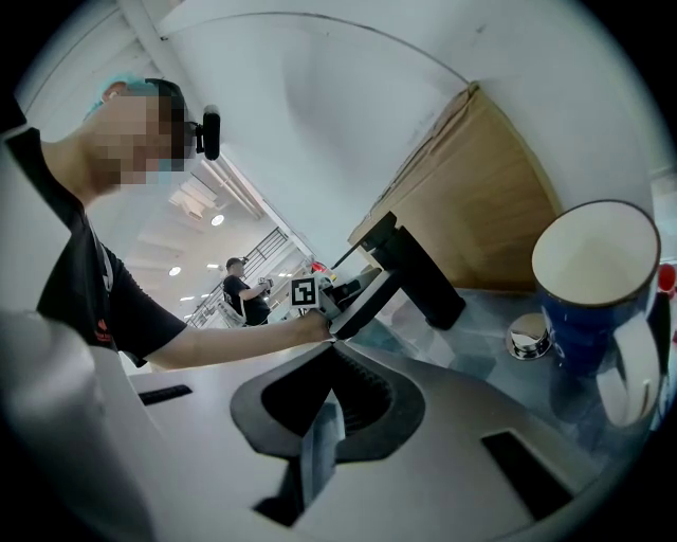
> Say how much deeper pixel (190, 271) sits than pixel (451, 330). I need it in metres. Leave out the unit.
5.575
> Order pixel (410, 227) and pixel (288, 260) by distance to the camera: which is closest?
pixel (410, 227)
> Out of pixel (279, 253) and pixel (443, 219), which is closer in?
pixel (443, 219)
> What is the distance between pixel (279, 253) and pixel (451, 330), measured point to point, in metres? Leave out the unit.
7.251
